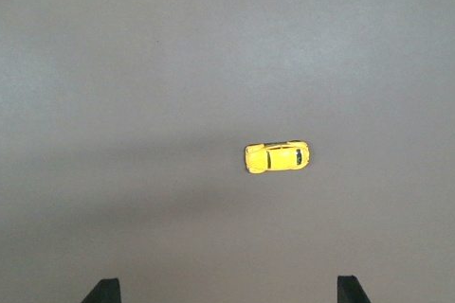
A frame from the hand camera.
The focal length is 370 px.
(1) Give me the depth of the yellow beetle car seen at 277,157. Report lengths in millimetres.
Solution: 605 millimetres
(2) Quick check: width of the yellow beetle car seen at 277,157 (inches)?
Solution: 1.8 inches
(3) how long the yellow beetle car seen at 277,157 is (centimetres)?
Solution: 10.8 centimetres
